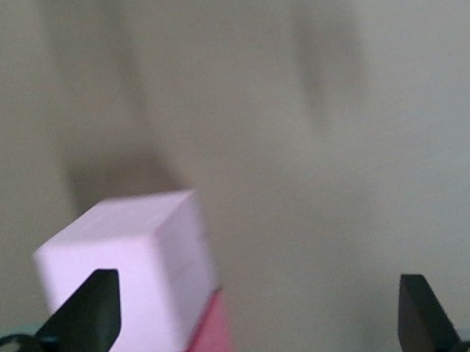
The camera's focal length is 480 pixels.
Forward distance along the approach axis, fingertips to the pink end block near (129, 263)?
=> 5.0 cm more.
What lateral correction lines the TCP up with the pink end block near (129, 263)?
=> Estimate: 6.3 cm to the left.
